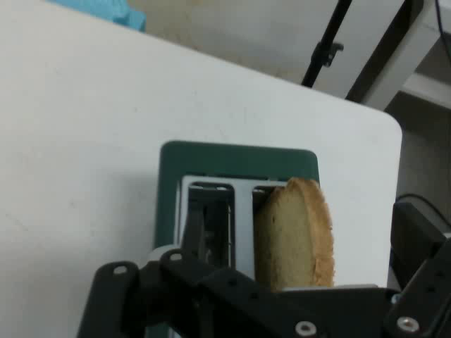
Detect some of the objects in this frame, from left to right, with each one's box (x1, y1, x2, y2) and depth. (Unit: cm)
- bread slice: [254, 178, 334, 292], 28.9 cm
- black metal stand: [302, 0, 352, 87], 74.9 cm

